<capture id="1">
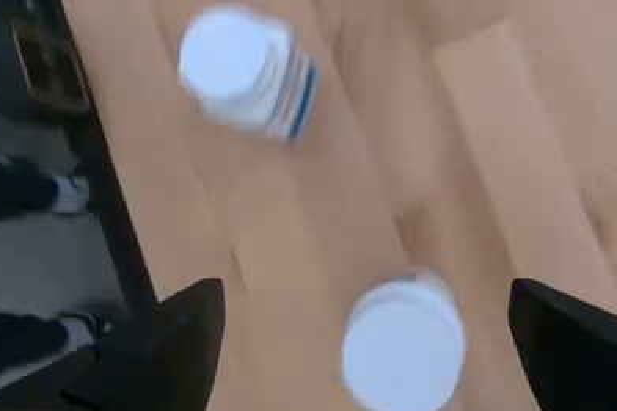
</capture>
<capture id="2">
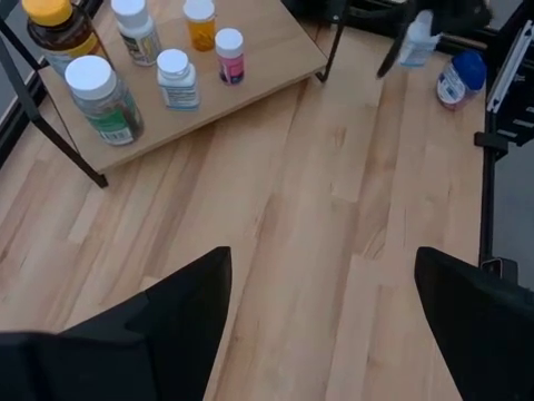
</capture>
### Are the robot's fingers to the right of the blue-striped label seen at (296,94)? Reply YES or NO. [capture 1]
YES

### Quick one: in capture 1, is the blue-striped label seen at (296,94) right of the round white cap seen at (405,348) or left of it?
left

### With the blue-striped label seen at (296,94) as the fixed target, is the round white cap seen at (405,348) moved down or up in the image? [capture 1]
up

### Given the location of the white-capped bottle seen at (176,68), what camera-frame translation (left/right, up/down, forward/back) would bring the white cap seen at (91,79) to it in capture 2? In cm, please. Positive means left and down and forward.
[-7.7, -3.3, +5.7]

